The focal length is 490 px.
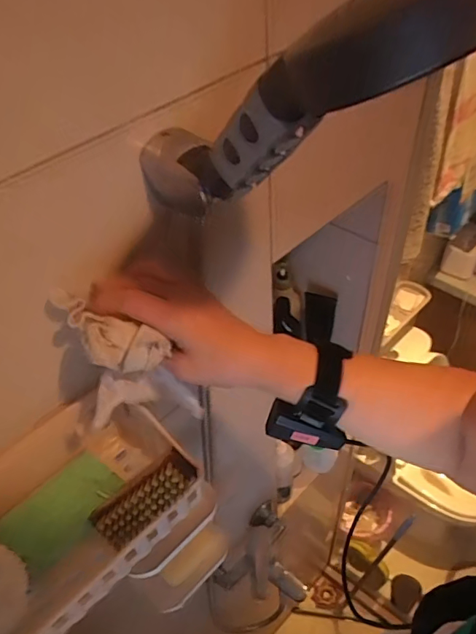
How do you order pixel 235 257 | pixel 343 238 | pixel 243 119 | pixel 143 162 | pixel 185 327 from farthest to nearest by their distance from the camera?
pixel 343 238 → pixel 235 257 → pixel 143 162 → pixel 185 327 → pixel 243 119

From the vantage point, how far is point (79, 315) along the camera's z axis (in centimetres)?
39.0

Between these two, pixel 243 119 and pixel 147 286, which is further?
pixel 147 286

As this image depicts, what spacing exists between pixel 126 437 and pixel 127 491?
0.101 metres

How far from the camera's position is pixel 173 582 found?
0.578 meters

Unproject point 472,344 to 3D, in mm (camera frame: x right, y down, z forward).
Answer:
(776, 106, 1605)

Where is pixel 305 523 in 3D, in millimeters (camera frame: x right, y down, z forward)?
(264, 821, 1797)

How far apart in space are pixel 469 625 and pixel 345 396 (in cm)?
20.4

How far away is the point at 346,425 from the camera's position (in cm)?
38.4

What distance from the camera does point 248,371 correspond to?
38.1cm

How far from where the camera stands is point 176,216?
44.0 centimetres

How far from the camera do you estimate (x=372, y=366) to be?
38.6 cm

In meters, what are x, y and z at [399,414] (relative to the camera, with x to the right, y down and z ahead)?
(0.126, 0.079, 0.371)

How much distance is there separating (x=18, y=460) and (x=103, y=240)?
205 millimetres

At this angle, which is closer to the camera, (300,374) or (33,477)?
(300,374)

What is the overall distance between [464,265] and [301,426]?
1.530m

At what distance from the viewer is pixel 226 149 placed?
0.353 meters

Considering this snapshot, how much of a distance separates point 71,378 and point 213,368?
151 mm

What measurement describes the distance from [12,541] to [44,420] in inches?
4.15

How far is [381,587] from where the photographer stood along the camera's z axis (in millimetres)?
1640

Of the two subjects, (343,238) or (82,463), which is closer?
(82,463)

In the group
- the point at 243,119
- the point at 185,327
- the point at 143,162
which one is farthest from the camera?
the point at 143,162

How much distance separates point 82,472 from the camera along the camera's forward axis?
1.453 ft
